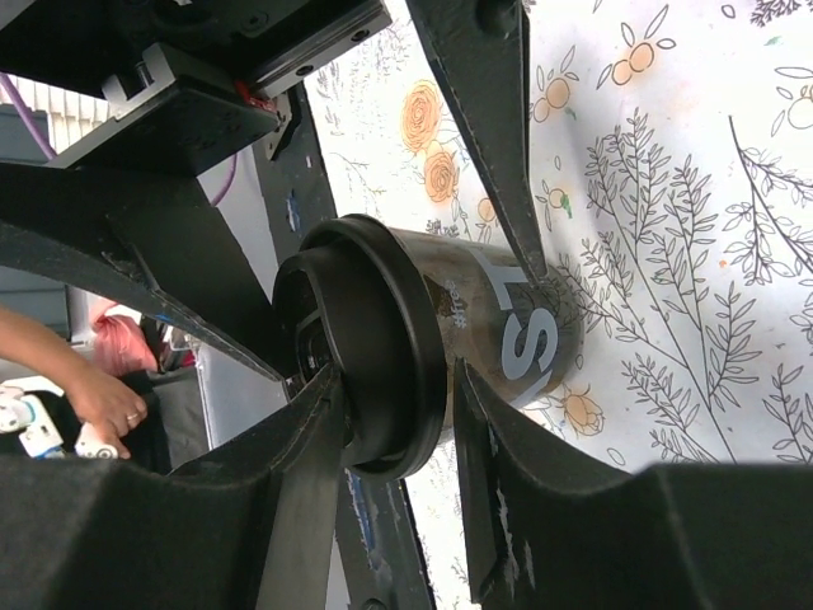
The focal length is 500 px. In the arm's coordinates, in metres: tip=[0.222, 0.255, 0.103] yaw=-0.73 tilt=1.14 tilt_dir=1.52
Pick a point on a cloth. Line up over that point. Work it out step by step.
Cloth: at (670, 113)
Where the gripper would land: (508, 358)
Offset right in the picture ≈ 0.030 m
Offset up in the picture ≈ 0.085 m
Picture right, in the arm's axes = (cos(yaw), sin(yaw)) = (cos(-0.73), sin(-0.73)) = (0.745, -0.667)
Picture up, in the arm's axes = (-sin(yaw), cos(yaw)) = (0.667, 0.745)
Move = offset right · picture right + offset up · picture up = 0.030 · (0.745, -0.667) + 0.085 · (0.667, 0.745) = (0.079, 0.043) m
Target = tip + move = (0.222, 0.255) + (0.079, 0.043) = (0.301, 0.298) m
Length of the move = √(0.079² + 0.043²) = 0.090 m
Lined up already (within 0.02 m)? 0.090 ≥ 0.02, so no
